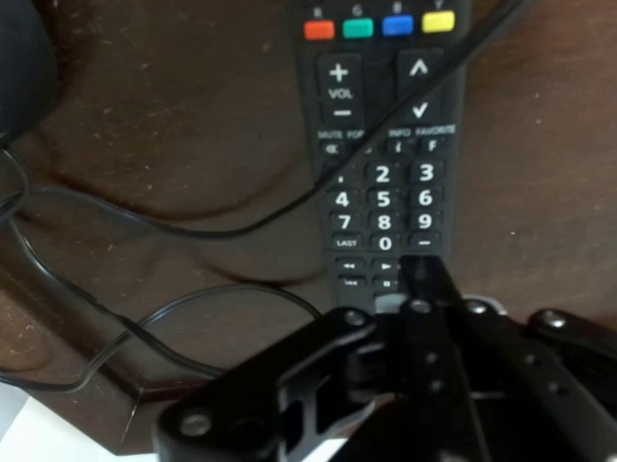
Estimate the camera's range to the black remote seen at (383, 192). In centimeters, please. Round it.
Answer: 16 cm
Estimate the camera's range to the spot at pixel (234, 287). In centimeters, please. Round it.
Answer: 24 cm
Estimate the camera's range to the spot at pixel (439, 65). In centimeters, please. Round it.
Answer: 13 cm
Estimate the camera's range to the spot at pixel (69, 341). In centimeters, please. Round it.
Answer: 29 cm
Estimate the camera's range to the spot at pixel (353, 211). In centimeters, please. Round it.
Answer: 17 cm
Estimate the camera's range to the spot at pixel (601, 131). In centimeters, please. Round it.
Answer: 16 cm
